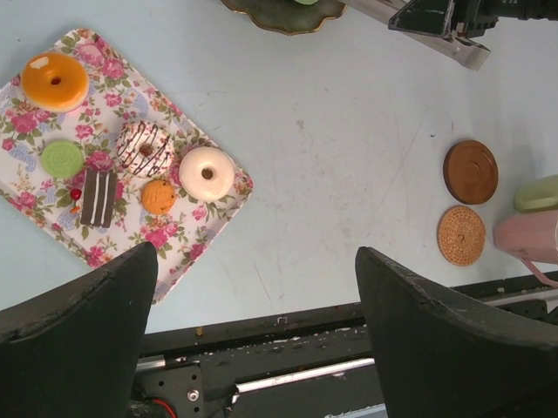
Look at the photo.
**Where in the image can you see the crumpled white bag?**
Not visible

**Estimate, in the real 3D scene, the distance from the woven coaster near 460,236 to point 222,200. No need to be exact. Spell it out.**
Sixteen inches

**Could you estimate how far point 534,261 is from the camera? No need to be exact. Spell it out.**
Twenty-five inches

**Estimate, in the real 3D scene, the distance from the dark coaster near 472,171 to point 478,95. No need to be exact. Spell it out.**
Six inches

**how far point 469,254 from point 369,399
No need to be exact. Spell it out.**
Eleven inches

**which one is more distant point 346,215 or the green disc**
Point 346,215

